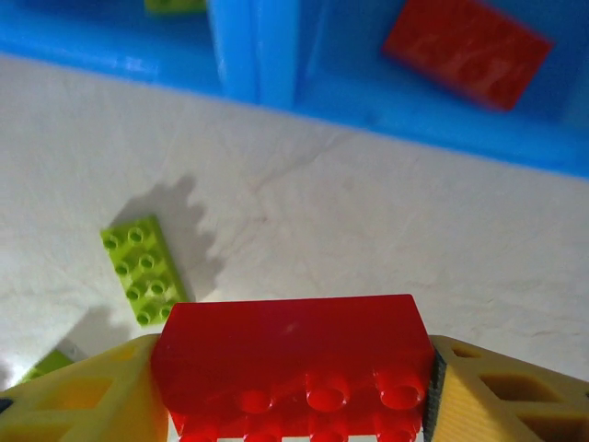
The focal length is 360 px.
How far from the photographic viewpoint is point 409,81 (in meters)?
0.17

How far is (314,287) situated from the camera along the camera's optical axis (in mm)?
213

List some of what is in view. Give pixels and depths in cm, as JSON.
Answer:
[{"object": "red plate", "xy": [469, 51], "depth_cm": 15.3}, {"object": "red brick", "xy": [294, 369], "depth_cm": 7.8}]

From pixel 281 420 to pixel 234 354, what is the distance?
21 mm

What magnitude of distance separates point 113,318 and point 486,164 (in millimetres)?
236

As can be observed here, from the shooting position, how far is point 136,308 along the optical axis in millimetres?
213

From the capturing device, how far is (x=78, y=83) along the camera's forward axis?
0.628ft

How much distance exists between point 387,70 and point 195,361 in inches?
6.15

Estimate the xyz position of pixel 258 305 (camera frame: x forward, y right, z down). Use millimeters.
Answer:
(92, -8, 21)

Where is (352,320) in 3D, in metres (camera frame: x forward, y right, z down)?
(0.085, 0.015, 0.023)

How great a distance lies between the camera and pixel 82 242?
21.6 centimetres

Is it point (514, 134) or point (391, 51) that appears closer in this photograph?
point (514, 134)

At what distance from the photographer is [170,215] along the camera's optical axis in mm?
207

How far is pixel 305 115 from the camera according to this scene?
13.4 cm

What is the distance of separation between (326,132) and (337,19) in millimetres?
52

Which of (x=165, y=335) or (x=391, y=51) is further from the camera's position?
(x=391, y=51)

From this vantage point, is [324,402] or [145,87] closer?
[324,402]

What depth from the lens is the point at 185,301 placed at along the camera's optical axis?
0.22 metres
